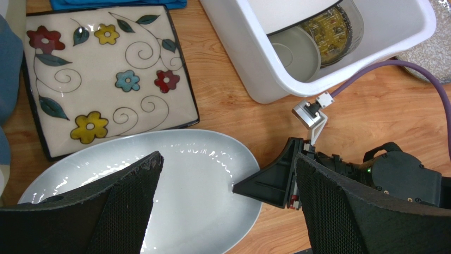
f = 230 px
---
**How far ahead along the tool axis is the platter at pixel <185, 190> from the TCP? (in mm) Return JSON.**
{"estimate_mm": 71}

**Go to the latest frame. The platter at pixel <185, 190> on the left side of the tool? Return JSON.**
{"estimate": true}

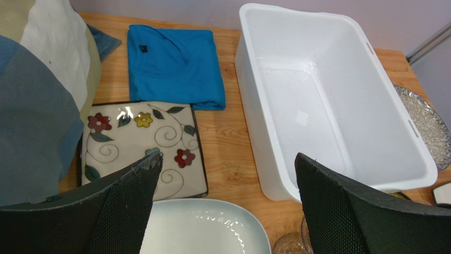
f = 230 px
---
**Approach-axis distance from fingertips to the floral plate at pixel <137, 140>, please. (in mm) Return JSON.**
{"estimate_mm": 188}

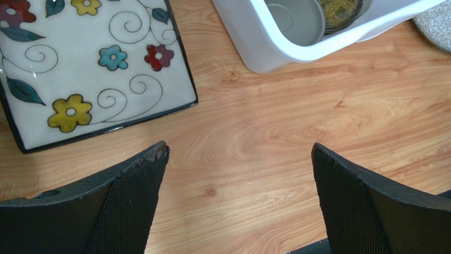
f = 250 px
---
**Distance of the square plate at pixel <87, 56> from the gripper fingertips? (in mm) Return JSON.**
{"estimate_mm": 279}

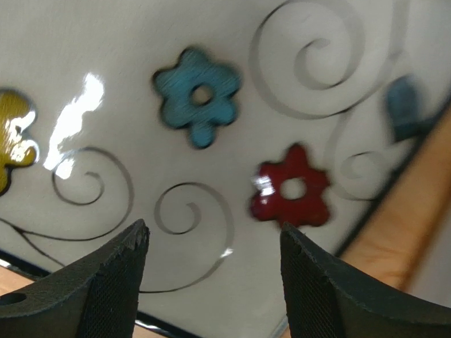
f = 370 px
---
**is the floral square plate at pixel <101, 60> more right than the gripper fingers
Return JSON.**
{"estimate": false}

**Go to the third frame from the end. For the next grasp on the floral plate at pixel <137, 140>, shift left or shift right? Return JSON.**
{"estimate": "left"}

